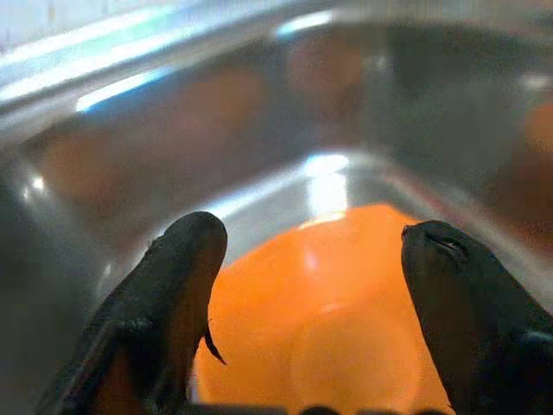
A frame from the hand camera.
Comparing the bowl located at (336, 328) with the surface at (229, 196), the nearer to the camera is the bowl located at (336, 328).
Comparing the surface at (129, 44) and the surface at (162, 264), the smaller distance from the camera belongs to the surface at (162, 264).
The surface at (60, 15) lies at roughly 29.9 centimetres from the camera.
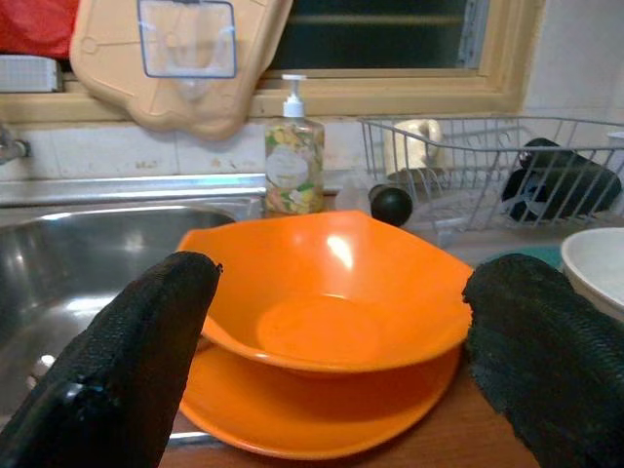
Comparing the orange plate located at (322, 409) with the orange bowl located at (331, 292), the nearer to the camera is the orange plate.
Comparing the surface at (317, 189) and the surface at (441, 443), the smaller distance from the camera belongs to the surface at (441, 443).
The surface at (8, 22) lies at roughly 58.6 centimetres from the camera.
